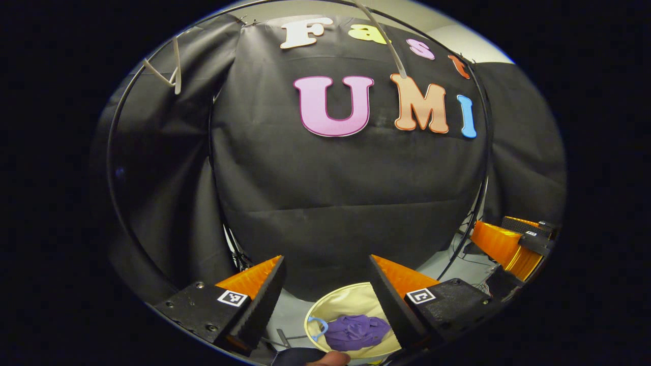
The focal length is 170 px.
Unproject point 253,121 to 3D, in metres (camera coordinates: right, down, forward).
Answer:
(-0.246, -0.252, 0.481)

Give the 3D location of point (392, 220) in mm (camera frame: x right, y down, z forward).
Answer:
(283, 167, 625)

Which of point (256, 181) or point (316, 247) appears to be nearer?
point (256, 181)

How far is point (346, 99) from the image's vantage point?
50.9cm

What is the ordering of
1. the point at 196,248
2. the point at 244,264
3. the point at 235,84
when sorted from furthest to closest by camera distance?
the point at 244,264, the point at 235,84, the point at 196,248

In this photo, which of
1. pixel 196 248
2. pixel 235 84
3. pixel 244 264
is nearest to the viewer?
pixel 196 248

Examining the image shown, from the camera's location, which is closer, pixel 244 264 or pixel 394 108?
pixel 394 108

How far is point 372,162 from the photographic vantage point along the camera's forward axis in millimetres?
564

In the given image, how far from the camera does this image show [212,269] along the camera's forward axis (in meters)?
0.39

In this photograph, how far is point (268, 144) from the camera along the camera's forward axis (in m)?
0.51

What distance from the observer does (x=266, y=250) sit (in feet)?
2.00

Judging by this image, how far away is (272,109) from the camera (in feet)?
1.62

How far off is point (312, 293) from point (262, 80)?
3.918 ft

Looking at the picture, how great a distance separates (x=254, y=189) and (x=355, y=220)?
0.40m

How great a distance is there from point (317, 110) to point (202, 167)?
18.20 inches

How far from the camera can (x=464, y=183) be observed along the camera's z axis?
57.2 centimetres

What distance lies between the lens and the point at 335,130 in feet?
1.74

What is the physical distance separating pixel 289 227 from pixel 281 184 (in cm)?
19.2

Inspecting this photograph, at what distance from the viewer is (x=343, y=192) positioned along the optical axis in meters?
0.58

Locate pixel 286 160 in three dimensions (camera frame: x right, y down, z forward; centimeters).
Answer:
(-13.0, -9.5, 53.1)

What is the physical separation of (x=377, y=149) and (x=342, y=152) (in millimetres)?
133

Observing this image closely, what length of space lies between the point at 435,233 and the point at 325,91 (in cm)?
89.5

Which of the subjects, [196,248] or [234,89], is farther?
[234,89]
